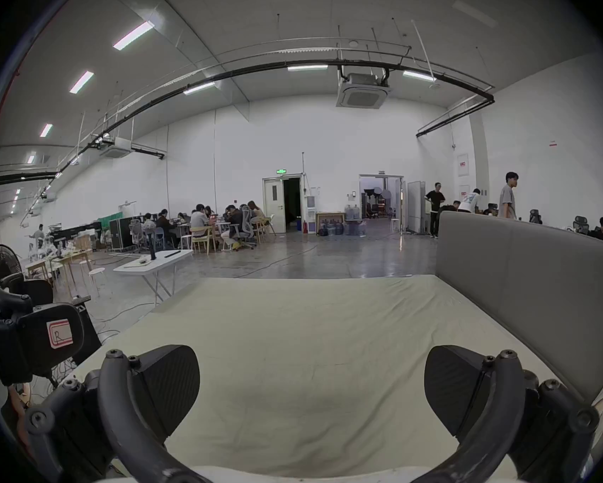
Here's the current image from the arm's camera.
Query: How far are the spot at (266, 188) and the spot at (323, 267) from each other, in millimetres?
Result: 4831 mm.
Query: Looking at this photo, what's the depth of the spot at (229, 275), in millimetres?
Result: 3148 mm.
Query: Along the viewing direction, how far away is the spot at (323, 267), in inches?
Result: 134.0 in.
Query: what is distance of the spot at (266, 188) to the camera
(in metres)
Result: 7.240 m.
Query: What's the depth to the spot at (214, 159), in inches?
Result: 277.0 in.
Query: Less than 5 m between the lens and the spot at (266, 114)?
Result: Nope.
